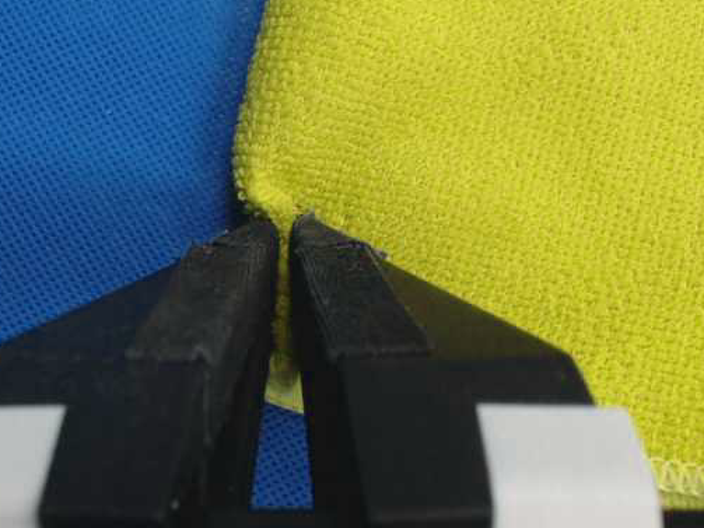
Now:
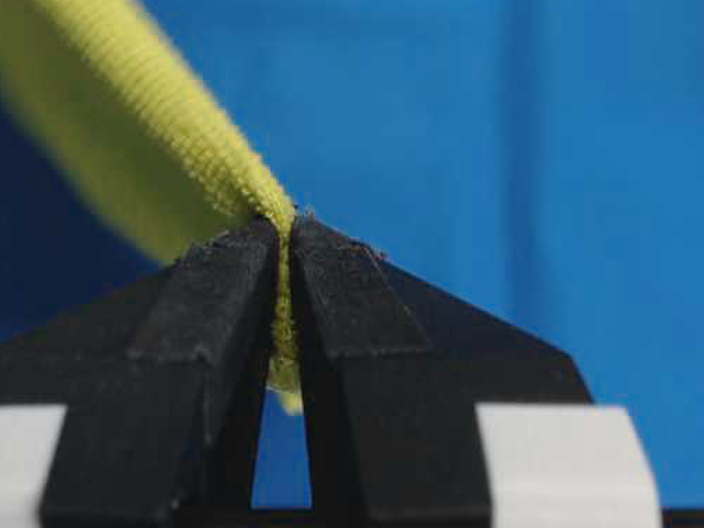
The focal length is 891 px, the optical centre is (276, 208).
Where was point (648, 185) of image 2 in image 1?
out of view
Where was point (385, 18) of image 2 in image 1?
out of view
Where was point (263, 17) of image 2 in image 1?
out of view
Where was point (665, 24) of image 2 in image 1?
out of view
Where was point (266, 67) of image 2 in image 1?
out of view
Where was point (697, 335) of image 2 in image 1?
out of view
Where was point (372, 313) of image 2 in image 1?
on the gripper
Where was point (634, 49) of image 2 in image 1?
out of view
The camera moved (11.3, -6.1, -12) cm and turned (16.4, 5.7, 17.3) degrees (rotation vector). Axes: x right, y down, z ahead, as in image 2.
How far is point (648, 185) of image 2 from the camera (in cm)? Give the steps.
Same point in image 1: out of view, so can't triangulate
Estimated depth ≈ 29.8 cm
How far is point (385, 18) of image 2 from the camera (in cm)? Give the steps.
Same point in image 1: out of view, so can't triangulate
Estimated depth ≈ 31.1 cm
